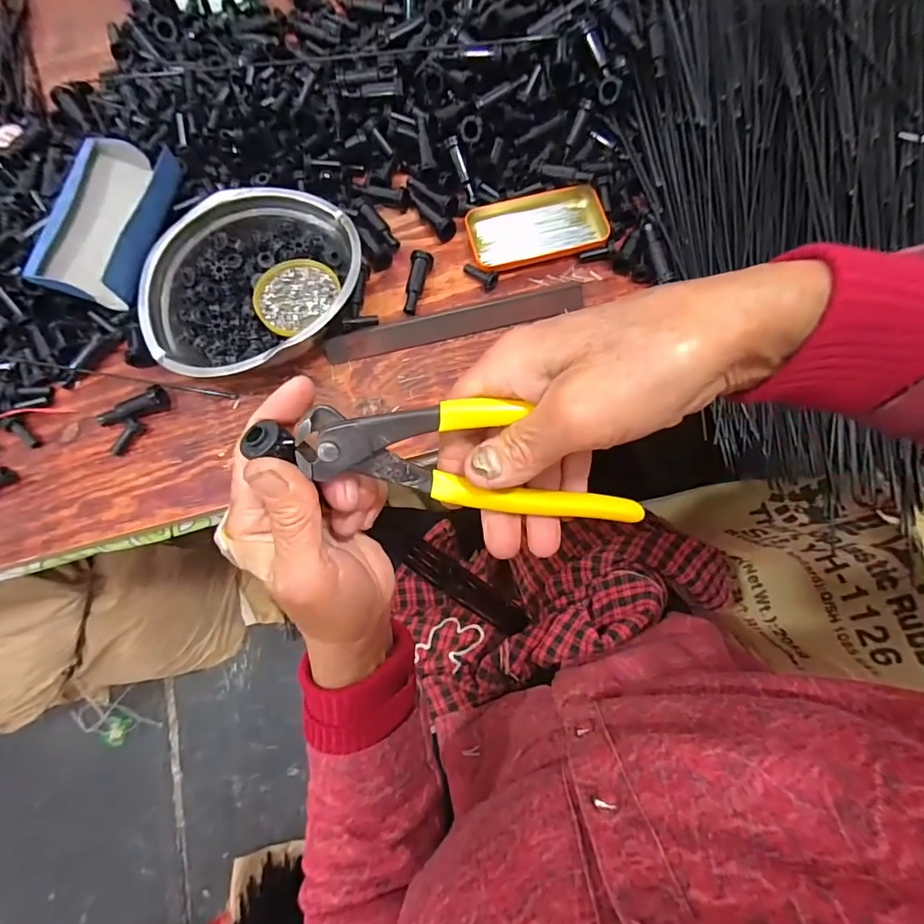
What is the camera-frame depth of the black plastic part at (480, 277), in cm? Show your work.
Opposite edges: (463, 270), (498, 282)
Real span across the line of sight ≈ 3.8 cm
Apparent span = sqrt((498 - 463)^2 + (282 - 270)^2) = 37 px
Focal length ≈ 490 px
Depth = focal length * real span / apparent span = 490 * 3.8 / 37 = 50.3 cm
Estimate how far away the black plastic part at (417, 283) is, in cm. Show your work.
Opposite edges: (423, 250), (413, 316)
Real span across the line of sight ≈ 6.8 cm
Apparent span = sqrt((423 - 413)^2 + (316 - 250)^2) = 67 px
Depth = focal length * real span / apparent span = 490 * 6.8 / 67 = 49.7 cm
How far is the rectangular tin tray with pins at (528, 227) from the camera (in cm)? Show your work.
Opposite edges: (469, 244), (605, 212)
Real span across the line of sight ≈ 15.0 cm
Apparent span = sqrt((605 - 469)^2 + (244 - 212)^2) = 140 px
Depth = focal length * real span / apparent span = 490 * 15.0 / 140 = 52.5 cm
